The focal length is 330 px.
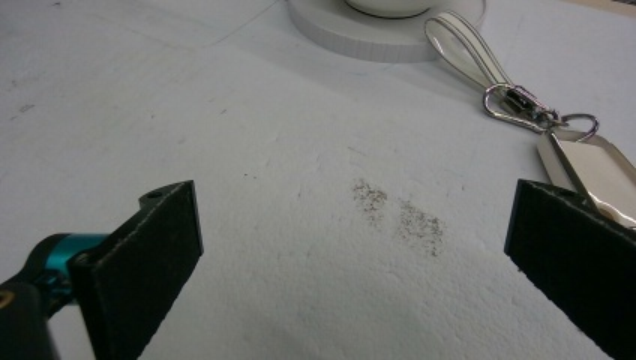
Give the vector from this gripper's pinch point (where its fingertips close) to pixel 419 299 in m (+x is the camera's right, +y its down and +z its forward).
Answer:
(0.035, 0.045, 0.026)

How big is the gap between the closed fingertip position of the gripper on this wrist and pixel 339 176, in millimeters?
66

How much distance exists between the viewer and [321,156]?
18.5cm

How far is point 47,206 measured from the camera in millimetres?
165

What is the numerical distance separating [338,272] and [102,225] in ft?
0.38

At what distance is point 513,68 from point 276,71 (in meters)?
0.17

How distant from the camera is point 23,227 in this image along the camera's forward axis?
15.7cm

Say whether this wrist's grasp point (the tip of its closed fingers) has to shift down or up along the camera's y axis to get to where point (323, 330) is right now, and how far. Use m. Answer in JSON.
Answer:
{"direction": "down", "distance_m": 0.054}

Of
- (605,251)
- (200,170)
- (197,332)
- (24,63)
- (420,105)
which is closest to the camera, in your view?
(605,251)

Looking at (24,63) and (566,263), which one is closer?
(566,263)

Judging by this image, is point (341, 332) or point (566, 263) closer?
point (566, 263)

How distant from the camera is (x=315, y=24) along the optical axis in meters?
0.25

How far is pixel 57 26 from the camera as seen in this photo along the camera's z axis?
268 mm

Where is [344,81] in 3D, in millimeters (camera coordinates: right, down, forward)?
(18, -68, 226)

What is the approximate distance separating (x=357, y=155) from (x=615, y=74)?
0.689ft

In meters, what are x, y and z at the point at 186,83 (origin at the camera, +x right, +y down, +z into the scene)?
(-0.090, -0.066, 0.224)

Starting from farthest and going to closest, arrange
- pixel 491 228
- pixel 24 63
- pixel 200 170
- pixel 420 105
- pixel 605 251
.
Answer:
1. pixel 24 63
2. pixel 420 105
3. pixel 200 170
4. pixel 491 228
5. pixel 605 251

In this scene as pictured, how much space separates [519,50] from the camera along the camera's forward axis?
0.832ft

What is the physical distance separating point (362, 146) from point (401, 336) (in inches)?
4.04

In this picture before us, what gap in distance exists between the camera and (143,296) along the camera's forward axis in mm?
67

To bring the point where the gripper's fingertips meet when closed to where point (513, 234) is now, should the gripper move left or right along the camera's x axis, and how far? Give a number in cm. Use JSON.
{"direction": "right", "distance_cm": 4.5}

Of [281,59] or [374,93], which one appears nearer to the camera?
[374,93]

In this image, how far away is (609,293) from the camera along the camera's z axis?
65 mm

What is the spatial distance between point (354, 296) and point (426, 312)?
0.03 meters

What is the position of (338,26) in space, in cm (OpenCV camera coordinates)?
(1.6, -11.6, 24.6)

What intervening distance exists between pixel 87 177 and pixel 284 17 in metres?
0.20

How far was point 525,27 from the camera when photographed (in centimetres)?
27.4
